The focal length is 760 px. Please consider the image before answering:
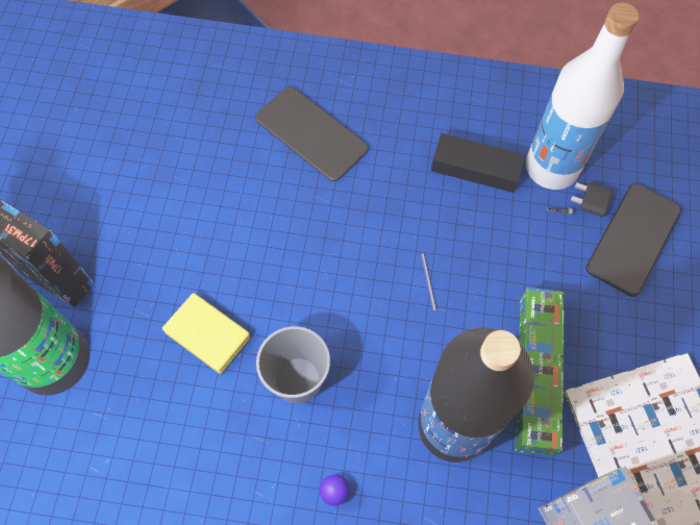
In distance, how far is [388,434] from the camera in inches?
35.24

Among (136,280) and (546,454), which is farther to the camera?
(136,280)

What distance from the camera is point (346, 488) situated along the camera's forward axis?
84.5 cm

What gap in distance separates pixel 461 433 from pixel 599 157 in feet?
1.650

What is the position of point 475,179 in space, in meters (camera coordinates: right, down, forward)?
(0.170, -0.112, 1.023)

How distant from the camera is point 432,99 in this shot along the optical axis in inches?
42.72

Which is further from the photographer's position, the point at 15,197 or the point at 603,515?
the point at 15,197

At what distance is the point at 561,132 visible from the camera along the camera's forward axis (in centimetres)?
91.2

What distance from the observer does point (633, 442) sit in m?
0.880

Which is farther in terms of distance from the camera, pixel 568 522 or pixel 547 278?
pixel 547 278

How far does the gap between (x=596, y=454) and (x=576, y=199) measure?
33.8 cm

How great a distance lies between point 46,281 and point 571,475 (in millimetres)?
649

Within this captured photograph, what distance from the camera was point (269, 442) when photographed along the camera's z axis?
2.929ft

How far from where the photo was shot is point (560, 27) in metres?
2.032

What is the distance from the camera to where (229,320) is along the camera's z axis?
92.7cm

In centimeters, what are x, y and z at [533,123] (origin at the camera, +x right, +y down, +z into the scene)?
(26.2, -19.8, 106.9)

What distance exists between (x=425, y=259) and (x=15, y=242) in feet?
1.579
